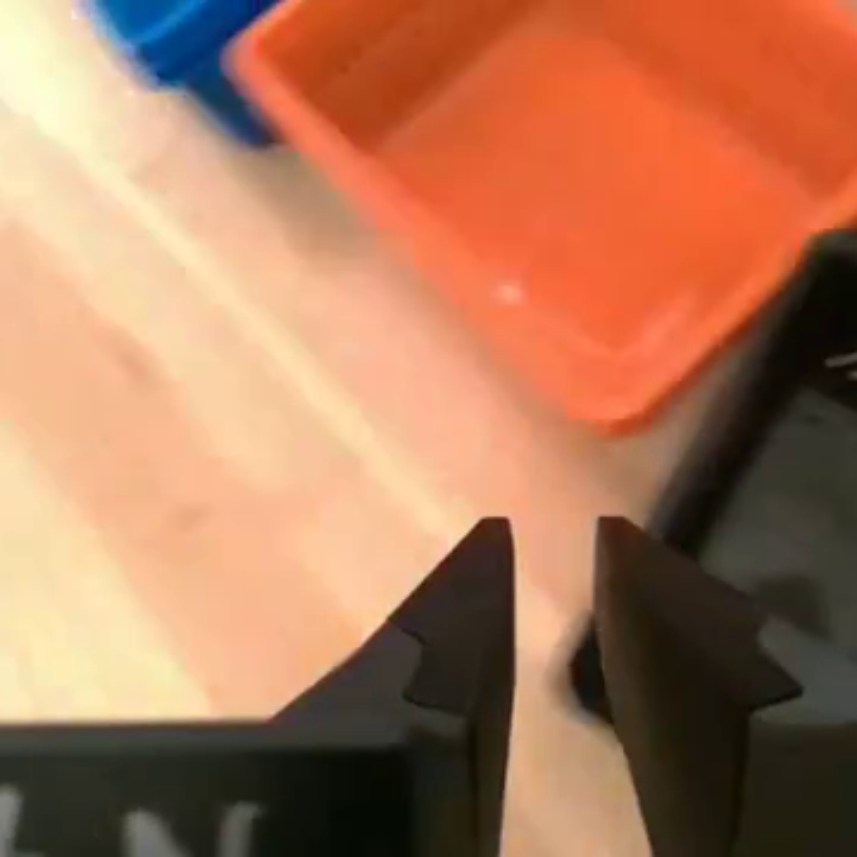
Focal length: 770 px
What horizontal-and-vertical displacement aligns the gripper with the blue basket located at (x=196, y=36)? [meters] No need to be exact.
left 0.10 meters / up 0.09 meters
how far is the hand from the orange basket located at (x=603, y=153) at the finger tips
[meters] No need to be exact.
about 0.19 meters
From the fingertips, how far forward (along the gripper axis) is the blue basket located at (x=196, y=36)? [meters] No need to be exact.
about 0.18 meters
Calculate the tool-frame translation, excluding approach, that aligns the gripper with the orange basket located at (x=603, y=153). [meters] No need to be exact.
right 0.03 meters / up 0.05 meters
